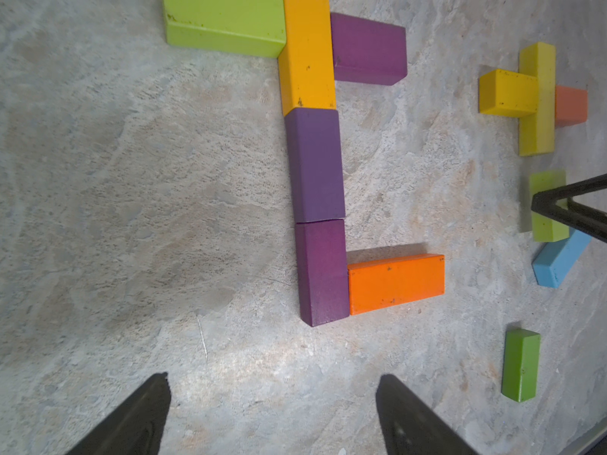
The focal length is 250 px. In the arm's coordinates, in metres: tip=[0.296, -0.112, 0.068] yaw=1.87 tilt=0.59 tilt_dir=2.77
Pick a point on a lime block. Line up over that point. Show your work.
Lime block: at (224, 28)
Where the gripper would land: (238, 331)
Gap right in the image ≈ -0.011 m
Gap up in the image ≈ 0.145 m
Image right, in the arm's axes = (cos(yaw), sin(yaw)) = (cos(1.87), sin(1.87)) = (-0.295, 0.956)
Image up, in the arm's axes = (-sin(yaw), cos(yaw)) = (-0.956, -0.295)
Move = gap right × image right + gap up × image up = -0.011 × (-0.295, 0.956) + 0.145 × (-0.956, -0.295) = (-0.135, -0.053) m
Goal = tip + move = (0.296, -0.112) + (-0.135, -0.053) = (0.161, -0.165) m
Length of the move = √((-0.135)² + (-0.053)²) = 0.145 m
Lined up before the move (within 0.02 m)? 0.145 ≥ 0.02, so no
